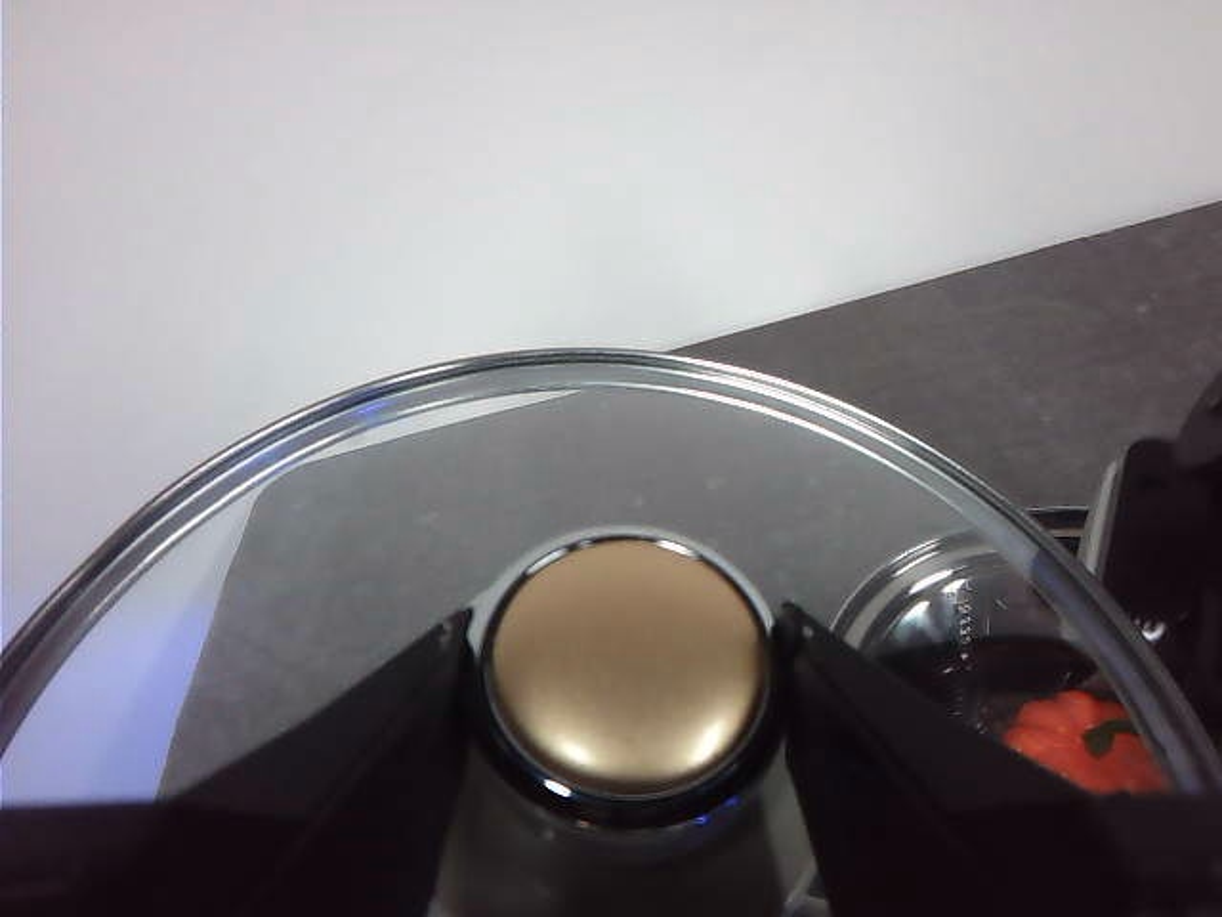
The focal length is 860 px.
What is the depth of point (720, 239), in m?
0.804
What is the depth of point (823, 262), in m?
0.831
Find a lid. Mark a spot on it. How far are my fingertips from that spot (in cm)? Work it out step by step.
Where the fingertips would meet: at (624, 634), depth ≈ 13.3 cm
Lid: at (625, 511), depth ≈ 71.7 cm
Forward = object depth − fingertip depth = 71.7 − 13.3 = 58.4 cm
Right of the fingertips ≈ 0.0 cm
Down from the fingertips ≈ 1.6 cm
Distance = √(forward² + right² + down²) = √(58.4² + 0.0² + 1.6²) = 58.4 cm
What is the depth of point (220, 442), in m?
0.870
